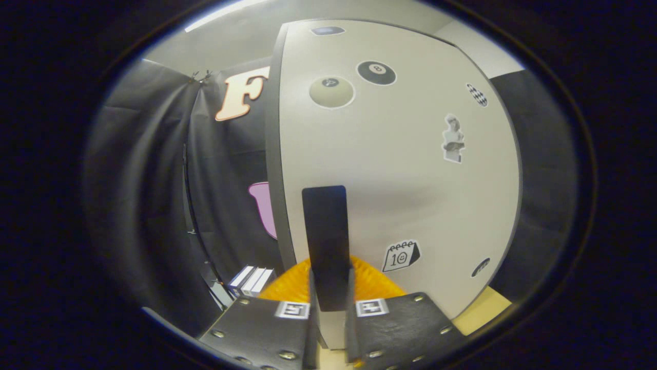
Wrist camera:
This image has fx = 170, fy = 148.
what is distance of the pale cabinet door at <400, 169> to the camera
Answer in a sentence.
Looking through the camera, the pale cabinet door at <400, 169> is about 5 in away.
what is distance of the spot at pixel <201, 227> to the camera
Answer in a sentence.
Looking through the camera, the spot at pixel <201, 227> is about 23 in away.
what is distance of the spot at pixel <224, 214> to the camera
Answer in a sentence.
Looking through the camera, the spot at pixel <224, 214> is about 24 in away.
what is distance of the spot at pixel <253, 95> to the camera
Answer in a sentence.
Looking through the camera, the spot at pixel <253, 95> is about 22 in away.
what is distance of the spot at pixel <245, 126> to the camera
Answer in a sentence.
Looking through the camera, the spot at pixel <245, 126> is about 23 in away.
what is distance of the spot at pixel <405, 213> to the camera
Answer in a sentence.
Looking through the camera, the spot at pixel <405, 213> is about 5 in away.
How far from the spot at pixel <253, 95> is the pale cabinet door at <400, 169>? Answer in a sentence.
The pale cabinet door at <400, 169> and the spot at pixel <253, 95> sit about 30 in from each other.
